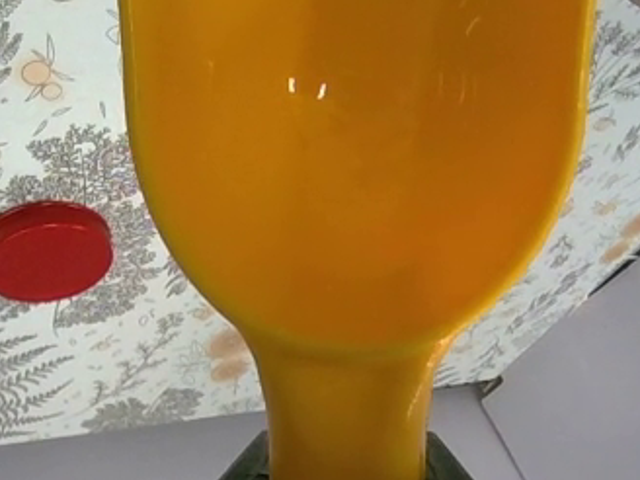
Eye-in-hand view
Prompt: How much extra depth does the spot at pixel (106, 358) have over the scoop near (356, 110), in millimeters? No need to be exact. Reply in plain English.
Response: by 396 millimetres

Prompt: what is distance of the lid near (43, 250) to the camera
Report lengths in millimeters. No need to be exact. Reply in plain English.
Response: Its depth is about 375 millimetres.

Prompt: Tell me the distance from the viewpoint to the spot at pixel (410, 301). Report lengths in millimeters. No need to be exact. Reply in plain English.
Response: Roughly 98 millimetres.

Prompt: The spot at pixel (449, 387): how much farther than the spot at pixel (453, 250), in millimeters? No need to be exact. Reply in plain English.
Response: Roughly 749 millimetres farther from the camera.

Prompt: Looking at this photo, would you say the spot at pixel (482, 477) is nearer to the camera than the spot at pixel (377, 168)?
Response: no

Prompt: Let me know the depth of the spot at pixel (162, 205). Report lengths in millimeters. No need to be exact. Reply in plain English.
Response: About 100 millimetres from the camera.

